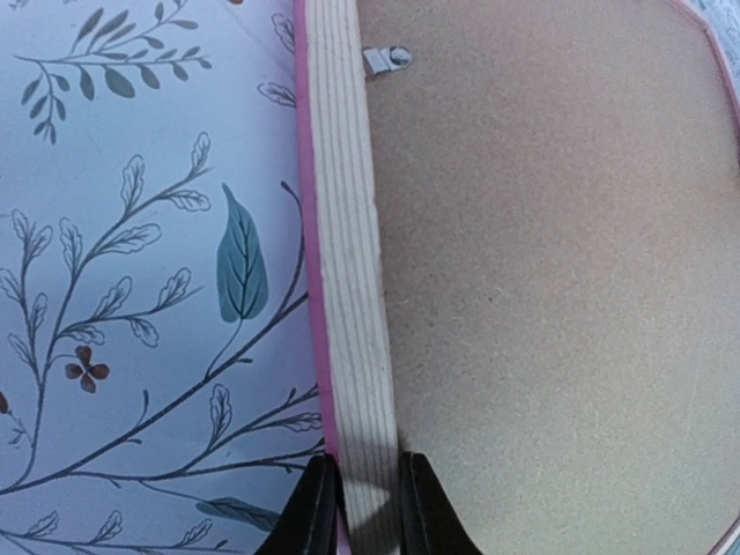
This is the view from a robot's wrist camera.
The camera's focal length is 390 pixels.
how far the small metal clip from gripper fingers
In metres, please.
0.115 metres.
